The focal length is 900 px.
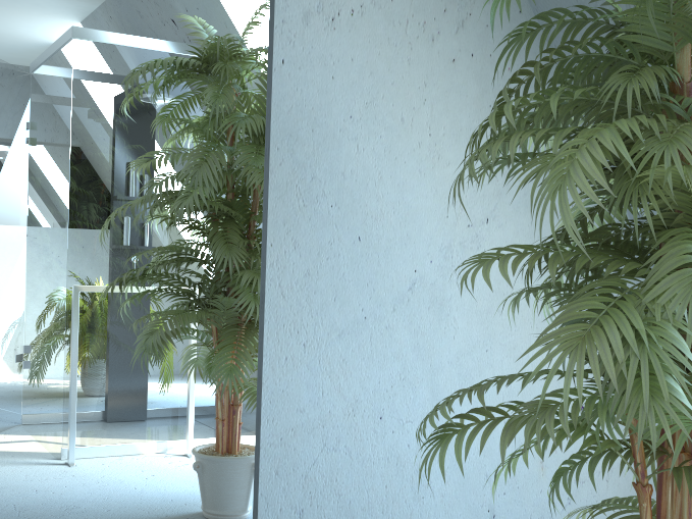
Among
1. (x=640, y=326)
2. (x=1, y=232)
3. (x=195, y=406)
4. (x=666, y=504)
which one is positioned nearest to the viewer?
(x=640, y=326)

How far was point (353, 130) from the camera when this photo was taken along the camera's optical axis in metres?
2.54

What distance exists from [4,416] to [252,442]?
25.7 inches

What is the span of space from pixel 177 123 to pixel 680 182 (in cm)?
127

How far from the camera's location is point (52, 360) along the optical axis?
7.03ft

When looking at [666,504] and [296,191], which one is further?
[296,191]

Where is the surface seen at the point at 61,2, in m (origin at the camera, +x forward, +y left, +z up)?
(2.15, 0.68, 0.61)

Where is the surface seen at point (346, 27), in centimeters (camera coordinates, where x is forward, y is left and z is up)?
(253, 0, 64)

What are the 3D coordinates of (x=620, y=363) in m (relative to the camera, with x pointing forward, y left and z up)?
(1.33, -0.40, -0.15)

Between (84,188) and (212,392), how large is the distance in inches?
24.4

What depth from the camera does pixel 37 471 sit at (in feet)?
6.98

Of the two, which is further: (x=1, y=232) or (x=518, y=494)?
(x=518, y=494)

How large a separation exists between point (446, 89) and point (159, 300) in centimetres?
107

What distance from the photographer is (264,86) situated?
242 cm

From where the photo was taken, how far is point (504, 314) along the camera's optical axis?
9.28 feet

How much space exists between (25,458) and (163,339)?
44cm

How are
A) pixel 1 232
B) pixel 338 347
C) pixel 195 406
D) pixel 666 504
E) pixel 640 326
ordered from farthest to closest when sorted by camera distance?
pixel 338 347
pixel 195 406
pixel 1 232
pixel 666 504
pixel 640 326

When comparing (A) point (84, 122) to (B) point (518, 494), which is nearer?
(A) point (84, 122)

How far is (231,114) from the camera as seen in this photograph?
7.79 feet

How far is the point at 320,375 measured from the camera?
8.20 ft

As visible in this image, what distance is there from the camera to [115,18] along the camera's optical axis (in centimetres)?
221

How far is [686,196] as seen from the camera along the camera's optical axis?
5.08 feet

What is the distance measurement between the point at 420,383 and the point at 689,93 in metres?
1.26
